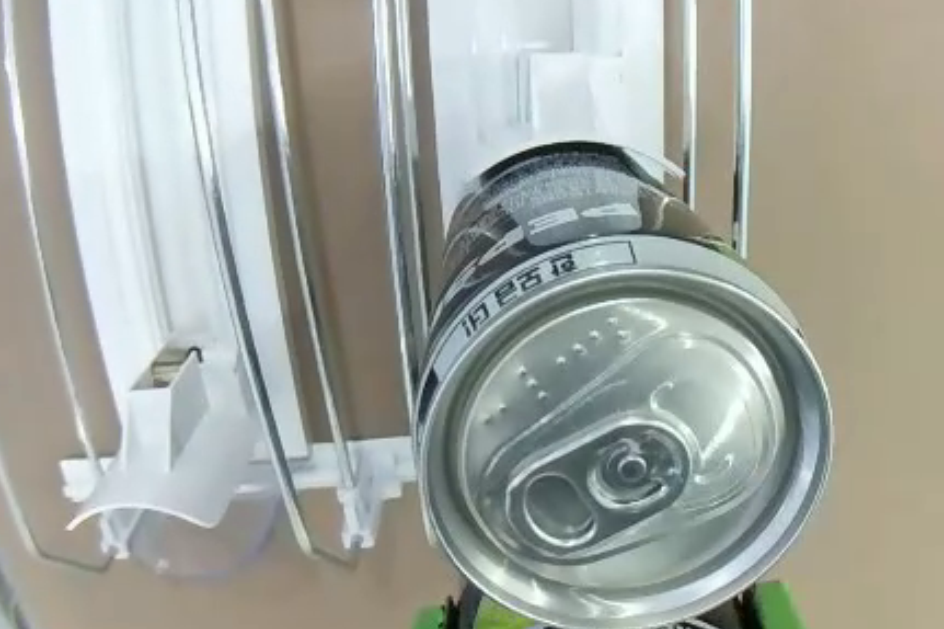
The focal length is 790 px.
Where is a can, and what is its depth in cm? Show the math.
Pixel: (625, 421)
Endpoints: (428, 356), (830, 431)
Size in pixels = sqrt((830 - 428)^2 + (431 - 356)^2) = 409 px
True size ≈ 5.4 cm
Depth = focal length * true size / size in pixels = 790 * 5.4 / 409 = 10.4 cm
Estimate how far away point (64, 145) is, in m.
0.196
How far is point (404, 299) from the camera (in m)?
0.235
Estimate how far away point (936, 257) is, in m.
0.252
